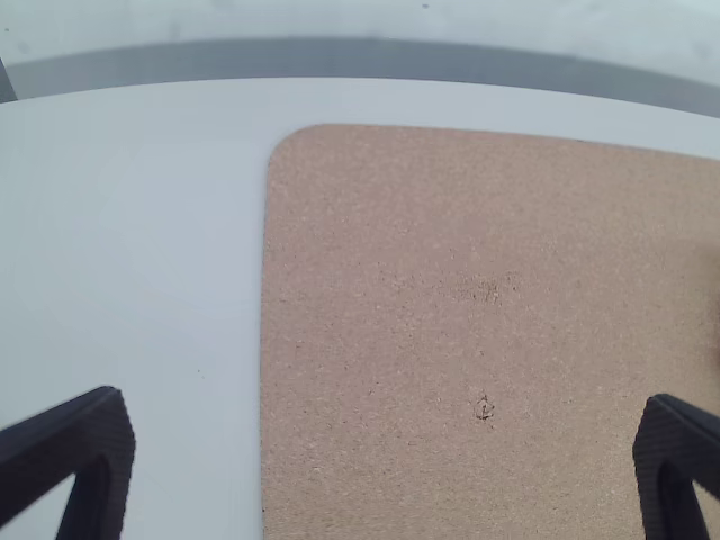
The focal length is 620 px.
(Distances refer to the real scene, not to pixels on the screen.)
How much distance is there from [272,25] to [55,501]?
23.23 inches

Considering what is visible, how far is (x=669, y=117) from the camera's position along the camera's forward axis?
0.457 meters

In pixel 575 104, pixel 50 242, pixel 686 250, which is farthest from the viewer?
pixel 575 104

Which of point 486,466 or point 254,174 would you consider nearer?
point 486,466

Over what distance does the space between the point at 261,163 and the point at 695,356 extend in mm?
311

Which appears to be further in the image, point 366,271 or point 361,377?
point 366,271

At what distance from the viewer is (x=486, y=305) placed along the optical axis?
0.358m

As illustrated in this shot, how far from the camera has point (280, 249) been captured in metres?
0.357

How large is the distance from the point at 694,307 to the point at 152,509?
36.2 centimetres

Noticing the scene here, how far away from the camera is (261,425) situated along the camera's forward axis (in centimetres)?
31.3

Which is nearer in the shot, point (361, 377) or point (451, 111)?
point (361, 377)

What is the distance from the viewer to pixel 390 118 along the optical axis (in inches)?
16.11

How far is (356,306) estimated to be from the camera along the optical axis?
0.348 meters

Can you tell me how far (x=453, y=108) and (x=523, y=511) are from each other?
0.891 feet

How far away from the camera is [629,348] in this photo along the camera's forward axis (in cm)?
35.9

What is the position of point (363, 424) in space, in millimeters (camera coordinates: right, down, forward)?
(-13, 75, 320)

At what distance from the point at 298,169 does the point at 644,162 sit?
25.4 centimetres

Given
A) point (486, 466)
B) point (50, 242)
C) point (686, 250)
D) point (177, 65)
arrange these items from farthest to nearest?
point (177, 65) → point (686, 250) → point (50, 242) → point (486, 466)

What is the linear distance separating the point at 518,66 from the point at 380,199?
484 millimetres

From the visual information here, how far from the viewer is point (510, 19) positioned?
68.9 centimetres

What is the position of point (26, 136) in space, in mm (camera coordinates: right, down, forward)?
(-266, -106, 370)

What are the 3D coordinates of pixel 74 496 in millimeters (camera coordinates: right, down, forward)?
(-50, 34, 81)

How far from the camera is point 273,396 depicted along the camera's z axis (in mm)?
321
